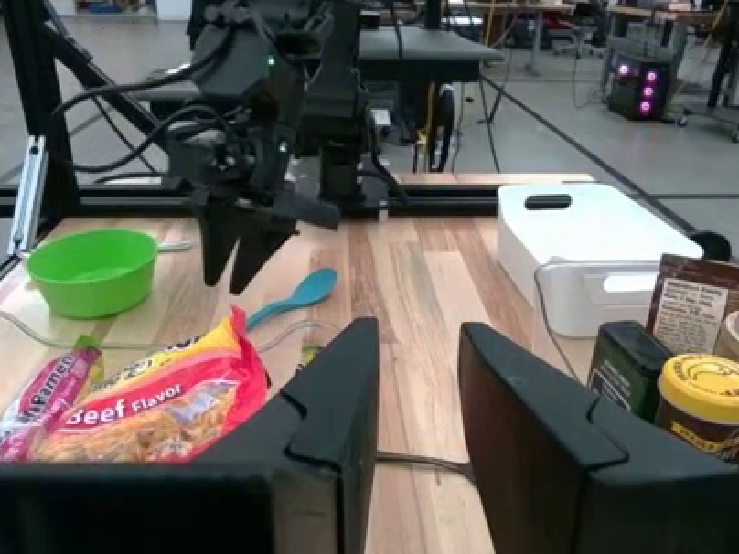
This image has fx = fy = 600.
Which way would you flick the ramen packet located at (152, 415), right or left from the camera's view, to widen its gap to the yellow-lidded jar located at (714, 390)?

left

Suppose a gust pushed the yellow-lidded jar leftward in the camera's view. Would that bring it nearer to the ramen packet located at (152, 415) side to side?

yes

